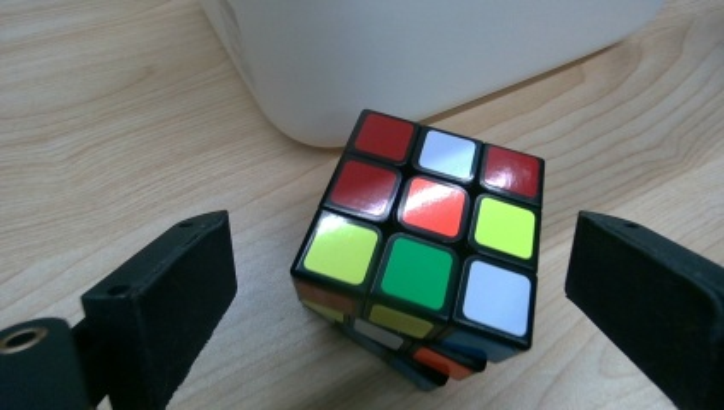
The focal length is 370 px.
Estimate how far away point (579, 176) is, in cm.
17.8
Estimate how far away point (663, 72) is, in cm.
22.4
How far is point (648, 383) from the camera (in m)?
0.13
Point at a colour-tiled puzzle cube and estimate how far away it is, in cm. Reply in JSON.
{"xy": [415, 265], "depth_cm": 8.7}
